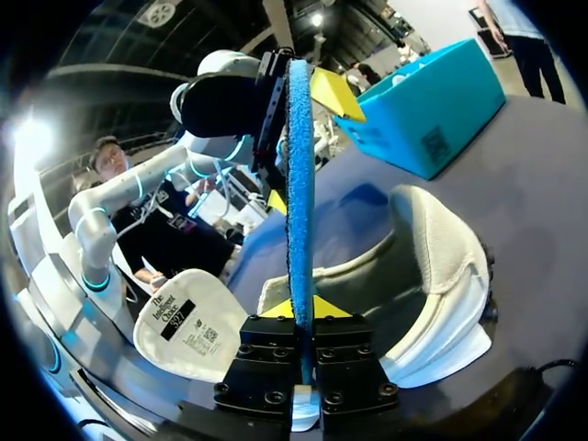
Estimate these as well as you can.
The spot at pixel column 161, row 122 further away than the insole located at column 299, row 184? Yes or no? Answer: Yes.
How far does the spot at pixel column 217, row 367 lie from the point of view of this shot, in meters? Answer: 0.102 meters.
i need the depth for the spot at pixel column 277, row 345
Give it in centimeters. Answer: 7.0 centimeters.
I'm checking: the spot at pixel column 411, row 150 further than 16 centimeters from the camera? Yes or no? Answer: Yes.
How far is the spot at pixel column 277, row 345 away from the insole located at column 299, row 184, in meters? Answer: 0.066 meters.
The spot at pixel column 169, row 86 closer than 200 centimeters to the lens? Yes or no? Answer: No.
